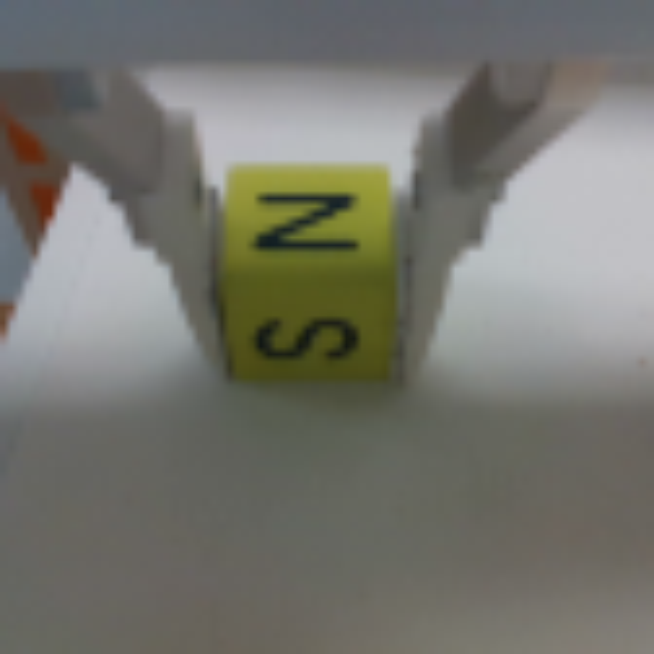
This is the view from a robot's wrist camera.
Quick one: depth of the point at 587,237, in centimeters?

20.6cm

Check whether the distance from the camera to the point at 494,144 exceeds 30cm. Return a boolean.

false

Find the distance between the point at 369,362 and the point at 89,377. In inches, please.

2.5in

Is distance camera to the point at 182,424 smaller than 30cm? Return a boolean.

true

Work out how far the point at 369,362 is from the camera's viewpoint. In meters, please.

0.190m

